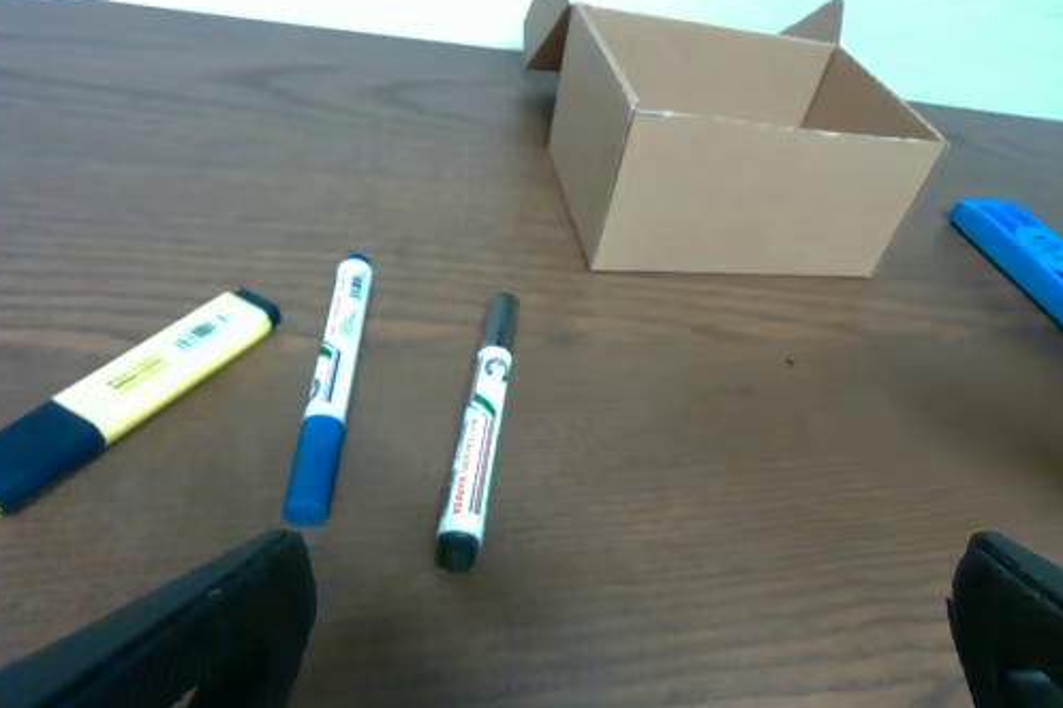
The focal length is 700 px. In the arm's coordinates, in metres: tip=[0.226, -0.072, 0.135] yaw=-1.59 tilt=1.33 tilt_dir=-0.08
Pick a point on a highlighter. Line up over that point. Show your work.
Highlighter: pixel (58, 437)
Going straight down, the gripper lands: below the picture
Error right in the picture ~ -0.161 m
Error up in the picture ~ 0.098 m
Picture right, in the arm's axes = (cos(yaw), sin(yaw)) = (cos(-1.59), sin(-1.59)) = (-0.019, -1.000)
Picture up, in the arm's axes = (-sin(yaw), cos(yaw)) = (1.000, -0.019)
Move = error right * picture right + error up * picture up = -0.161 * (-0.019, -1.000) + 0.098 * (1.000, -0.019) = (0.101, 0.159) m
Target = tip + move = (0.226, -0.072) + (0.101, 0.159) = (0.327, 0.087) m
Distance to move = sqrt(0.101**2 + 0.159**2) = 0.188 m
Lined up already (within 0.02 m)? 0.188 >= 0.02, so no
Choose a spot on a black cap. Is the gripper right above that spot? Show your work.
Black cap: pixel (458, 546)
Going straight down, the gripper lands: below the picture
Error right in the picture ~ -0.026 m
Error up in the picture ~ 0.081 m
Picture right, in the arm's axes = (cos(yaw), sin(yaw)) = (cos(-1.59), sin(-1.59)) = (-0.019, -1.000)
Picture up, in the arm's axes = (-sin(yaw), cos(yaw)) = (1.000, -0.019)
Move = error right * picture right + error up * picture up = -0.026 * (-0.019, -1.000) + 0.081 * (1.000, -0.019) = (0.081, 0.024) m
Target = tip + move = (0.226, -0.072) + (0.081, 0.024) = (0.307, -0.048) m
Distance to move = sqrt(0.081**2 + 0.024**2) = 0.084 m
Lined up (within 0.02 m)? 0.084 >= 0.02, so no
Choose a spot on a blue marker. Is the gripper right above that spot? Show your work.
Blue marker: pixel (334, 375)
Going straight down, the gripper lands: below the picture
Error right in the picture ~ -0.087 m
Error up in the picture ~ 0.145 m
Picture right, in the arm's axes = (cos(yaw), sin(yaw)) = (cos(-1.59), sin(-1.59)) = (-0.019, -1.000)
Picture up, in the arm's axes = (-sin(yaw), cos(yaw)) = (1.000, -0.019)
Move = error right * picture right + error up * picture up = -0.087 * (-0.019, -1.000) + 0.145 * (1.000, -0.019) = (0.147, 0.084) m
Target = tip + move = (0.226, -0.072) + (0.147, 0.084) = (0.373, 0.012) m
Distance to move = sqrt(0.147**2 + 0.084**2) = 0.169 m
Lined up (within 0.02 m)? 0.169 >= 0.02, so no
